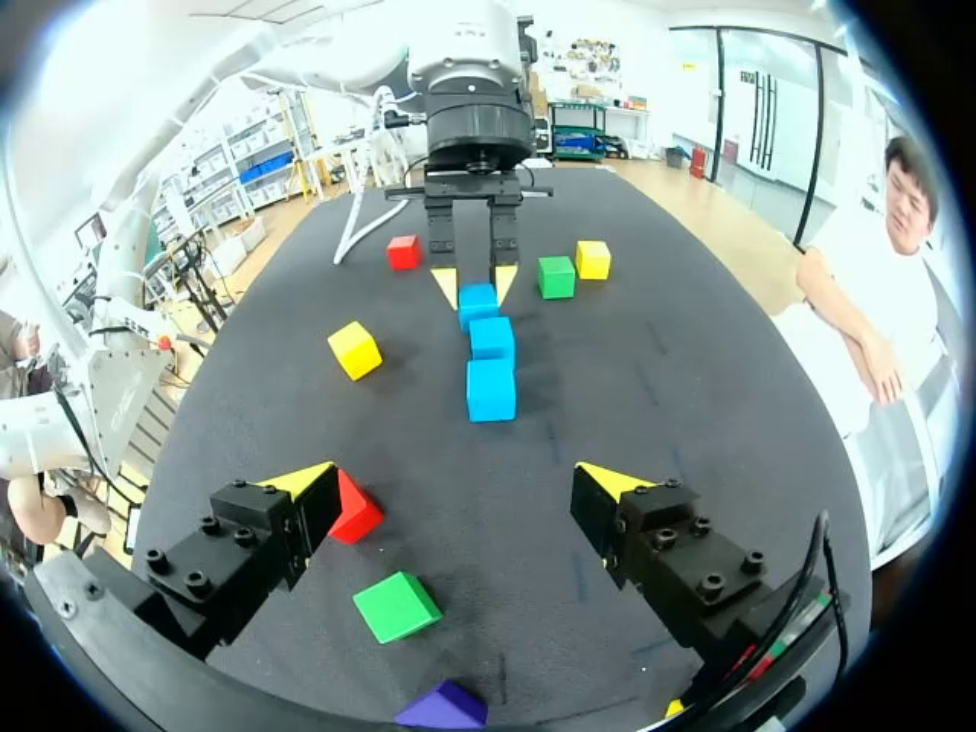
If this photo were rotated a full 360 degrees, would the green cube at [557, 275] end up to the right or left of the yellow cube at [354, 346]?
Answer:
Right
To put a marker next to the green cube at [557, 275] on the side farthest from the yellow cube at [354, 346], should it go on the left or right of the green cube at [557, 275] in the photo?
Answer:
Right
